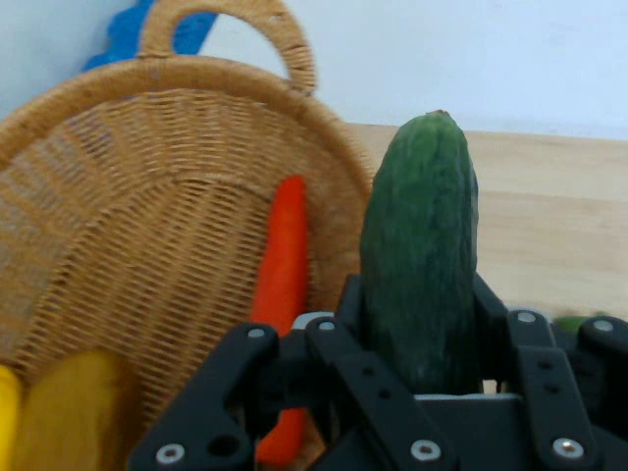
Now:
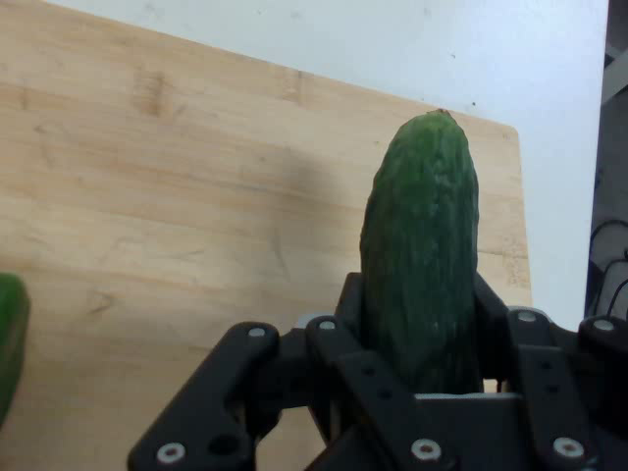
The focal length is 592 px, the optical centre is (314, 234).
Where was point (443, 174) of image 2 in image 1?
moved
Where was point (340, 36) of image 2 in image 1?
out of view
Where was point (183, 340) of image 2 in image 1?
out of view
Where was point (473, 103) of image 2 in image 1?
out of view
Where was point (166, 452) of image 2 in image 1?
on the gripper
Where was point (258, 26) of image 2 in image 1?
out of view
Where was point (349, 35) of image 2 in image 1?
out of view
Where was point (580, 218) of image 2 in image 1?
out of view
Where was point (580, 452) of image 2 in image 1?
on the gripper
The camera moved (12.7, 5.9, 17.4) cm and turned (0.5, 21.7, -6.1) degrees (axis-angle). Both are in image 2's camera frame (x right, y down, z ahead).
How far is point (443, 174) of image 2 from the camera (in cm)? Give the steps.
In image 1: it moved, so can't triangulate
Depth ≈ 16.1 cm
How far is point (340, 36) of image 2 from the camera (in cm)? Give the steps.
In image 1: out of view, so can't triangulate
Depth ≈ 33.4 cm
